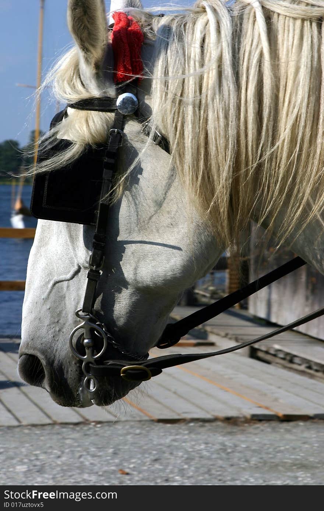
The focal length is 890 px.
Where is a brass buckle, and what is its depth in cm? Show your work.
Position in the image: (136, 368)
Edges: (120, 372), (151, 374)
Apparent size = √((151 - 120)² + (374 - 372)²) = 31 px
Real size ≈ 5.6 cm
Depth = focal length · real size / apparent size = 890 · 5.6 / 31 = 160.8 cm
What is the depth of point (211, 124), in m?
1.482
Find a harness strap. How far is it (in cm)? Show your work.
Position in the image: (103, 212)
Edges: (86, 313), (119, 112)
Apparent size = √((119 - 86)² + (313 - 112)²) = 204 px
Real size ≈ 35.2 cm
Depth = focal length · real size / apparent size = 890 · 35.2 / 204 = 153.6 cm
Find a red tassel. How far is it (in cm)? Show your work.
Position in the image: (126, 47)
Edges: (124, 13), (127, 79)
Apparent size = √((127 - 124)² + (79 - 13)²) = 66 px
Real size ≈ 11.3 cm
Depth = focal length · real size / apparent size = 890 · 11.3 / 66 = 152.4 cm
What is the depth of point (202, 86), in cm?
148.7
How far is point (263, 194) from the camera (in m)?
1.521
